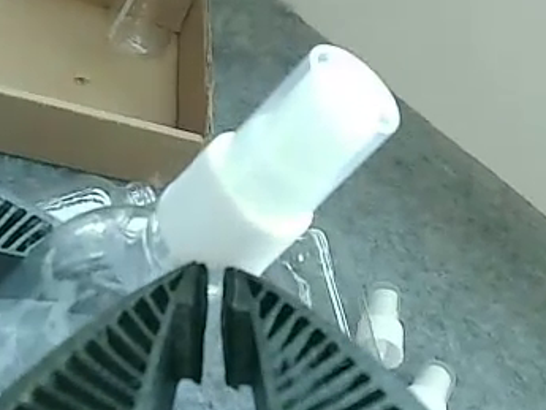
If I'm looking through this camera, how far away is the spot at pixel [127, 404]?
0.096 meters
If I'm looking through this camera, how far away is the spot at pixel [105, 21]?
0.431 meters
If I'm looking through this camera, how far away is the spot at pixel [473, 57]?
0.474 meters
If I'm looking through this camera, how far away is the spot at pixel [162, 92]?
0.409 meters
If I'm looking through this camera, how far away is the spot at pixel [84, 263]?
0.144 meters
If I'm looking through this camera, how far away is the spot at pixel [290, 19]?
0.523 meters
